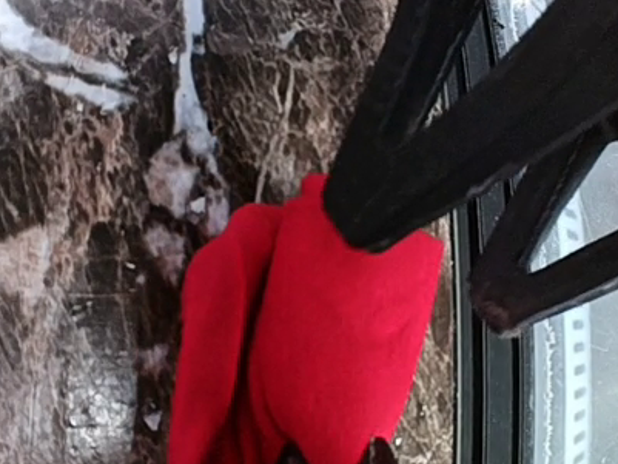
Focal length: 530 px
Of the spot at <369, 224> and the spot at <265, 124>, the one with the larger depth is the spot at <265, 124>.
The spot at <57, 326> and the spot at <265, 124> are 6.3 centimetres apart.
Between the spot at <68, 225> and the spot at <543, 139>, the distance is 7.5 centimetres.
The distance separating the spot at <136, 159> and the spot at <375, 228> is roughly 4.6 centimetres.
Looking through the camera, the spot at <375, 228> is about 8.4 centimetres away.
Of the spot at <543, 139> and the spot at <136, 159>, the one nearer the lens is the spot at <543, 139>.
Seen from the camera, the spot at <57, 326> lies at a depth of 8.0 centimetres.
